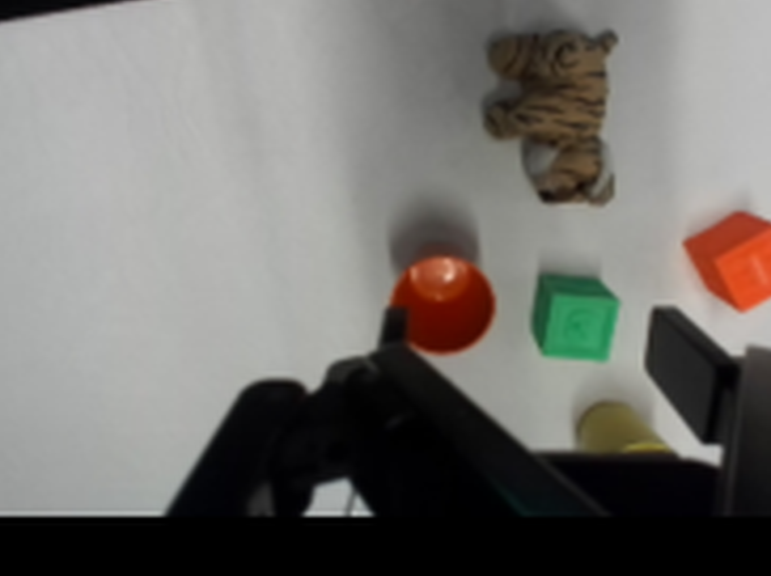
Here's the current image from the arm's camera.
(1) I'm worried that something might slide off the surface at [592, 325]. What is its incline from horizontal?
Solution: About 1°.
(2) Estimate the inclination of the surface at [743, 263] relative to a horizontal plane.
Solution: About 4°.
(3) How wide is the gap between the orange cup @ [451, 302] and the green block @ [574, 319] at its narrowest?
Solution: About 46 millimetres.
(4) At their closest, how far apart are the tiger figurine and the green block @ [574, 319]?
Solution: About 68 millimetres.
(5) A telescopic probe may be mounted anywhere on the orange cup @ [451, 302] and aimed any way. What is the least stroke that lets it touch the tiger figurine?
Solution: About 74 millimetres.
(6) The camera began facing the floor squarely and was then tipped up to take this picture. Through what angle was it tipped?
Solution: About 20°.
